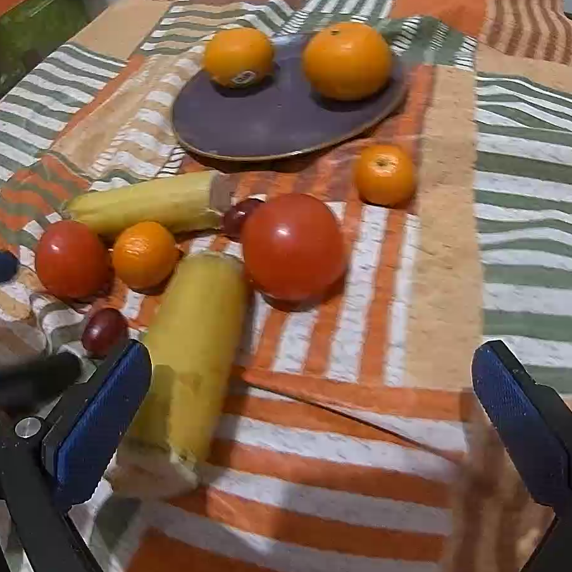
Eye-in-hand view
The large tomato @ (294, 245) — how wide is it in reality (mm)?
44 millimeters.
Tell me how far into the scene the dark purple plate sits, measured from the camera. (Unit: mm)
293 millimeters.
Find the distance between the dark red fruit @ (104, 331) and the camera. (Unit: mm)
170 millimeters.
